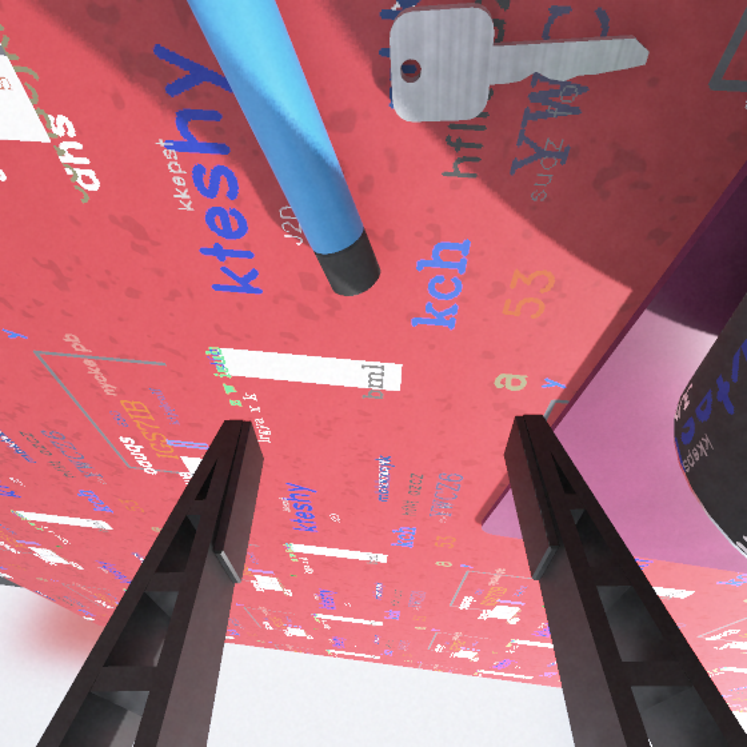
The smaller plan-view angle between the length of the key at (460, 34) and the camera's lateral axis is 5 degrees.
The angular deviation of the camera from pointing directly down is 51 degrees.
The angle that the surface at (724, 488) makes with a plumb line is 16 degrees.
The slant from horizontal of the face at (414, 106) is 0 degrees.
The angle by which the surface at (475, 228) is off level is 0 degrees.
